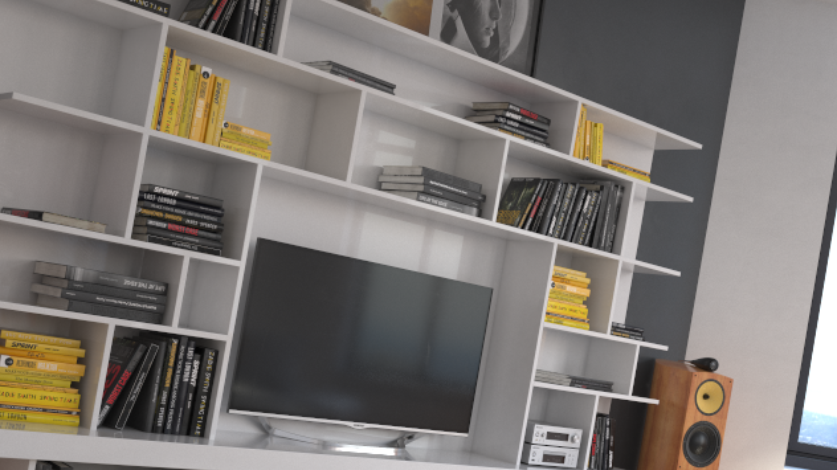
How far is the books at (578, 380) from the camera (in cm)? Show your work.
Endpoints: (535, 374), (613, 388)
Real size ≈ 35.3 cm
Apparent size = √((613 - 535)² + (388 - 374)²) = 79 px
Focal length ≈ 1170 px
Distance = focal length · real size / apparent size = 1170 · 35.3 / 79 = 522.8 cm
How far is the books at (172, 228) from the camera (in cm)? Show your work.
Endpoints: (134, 220), (222, 237)
Real size ≈ 29.6 cm
Apparent size = √((222 - 134)² + (237 - 220)²) = 90 px
Distance = focal length · real size / apparent size = 1170 · 29.6 / 90 = 384.8 cm
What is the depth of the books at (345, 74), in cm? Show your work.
Endpoints: (304, 62), (394, 92)
Real size ≈ 34.6 cm
Apparent size = √((394 - 304)² + (92 - 62)²) = 95 px
Distance = focal length · real size / apparent size = 1170 · 34.6 / 95 = 426.1 cm
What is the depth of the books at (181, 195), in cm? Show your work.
Endpoints: (139, 186), (223, 204)
Real size ≈ 28.2 cm
Apparent size = √((223 - 139)² + (204 - 186)²) = 86 px
Distance = focal length · real size / apparent size = 1170 · 28.2 / 86 = 383.7 cm
